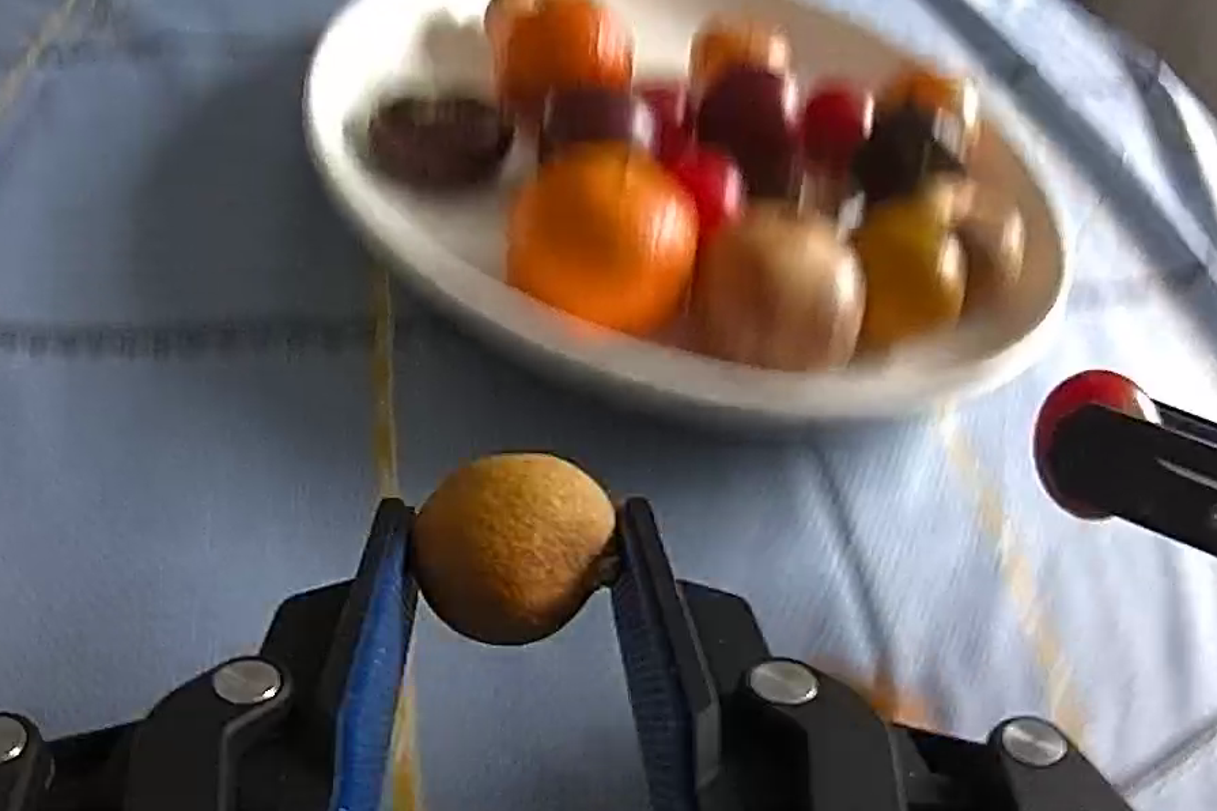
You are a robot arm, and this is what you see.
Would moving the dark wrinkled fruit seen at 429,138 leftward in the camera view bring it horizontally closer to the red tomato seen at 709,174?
No

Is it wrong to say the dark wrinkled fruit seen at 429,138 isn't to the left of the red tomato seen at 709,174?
Yes

